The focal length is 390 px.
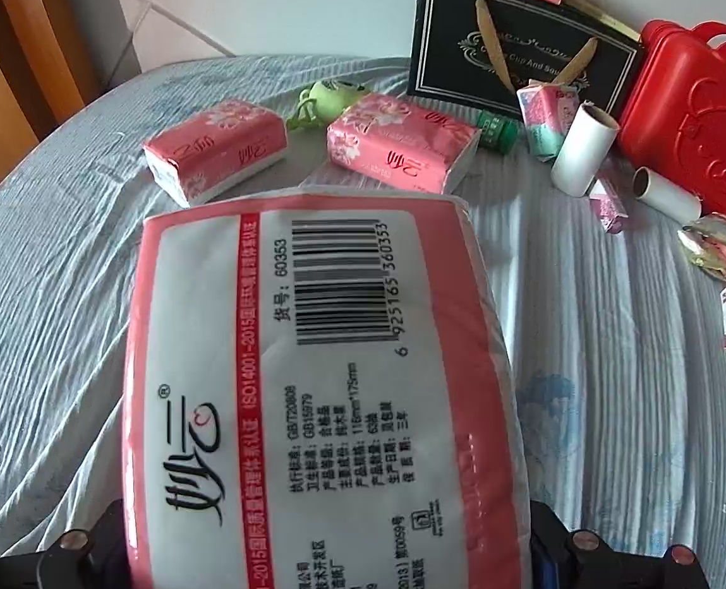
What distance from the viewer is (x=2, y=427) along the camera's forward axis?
7.94 inches

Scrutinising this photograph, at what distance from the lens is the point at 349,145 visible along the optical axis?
33.1 centimetres

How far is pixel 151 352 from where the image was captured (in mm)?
72

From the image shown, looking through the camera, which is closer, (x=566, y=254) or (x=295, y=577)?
(x=295, y=577)

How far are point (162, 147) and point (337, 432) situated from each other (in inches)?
13.27

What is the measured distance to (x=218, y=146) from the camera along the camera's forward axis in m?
0.308

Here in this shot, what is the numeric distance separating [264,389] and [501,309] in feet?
0.827

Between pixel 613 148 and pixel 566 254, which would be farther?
pixel 613 148

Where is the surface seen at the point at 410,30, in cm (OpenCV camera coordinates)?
(8.0, -40.3, 48.6)

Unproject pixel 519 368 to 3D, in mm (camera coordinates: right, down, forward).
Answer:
(114, 50, 261)

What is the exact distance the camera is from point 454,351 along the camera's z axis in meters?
0.080

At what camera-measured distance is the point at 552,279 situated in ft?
1.014

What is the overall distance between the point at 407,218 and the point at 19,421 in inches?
12.85

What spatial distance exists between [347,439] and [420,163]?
0.917 feet

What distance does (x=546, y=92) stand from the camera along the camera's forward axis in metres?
0.355

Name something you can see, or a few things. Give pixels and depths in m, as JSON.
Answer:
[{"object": "striped cloth", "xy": [11, 338], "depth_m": 0.247}, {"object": "tissue pack", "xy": [320, 451], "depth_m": 0.067}]

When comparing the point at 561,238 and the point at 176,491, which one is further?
the point at 561,238

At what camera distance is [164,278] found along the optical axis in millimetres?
80
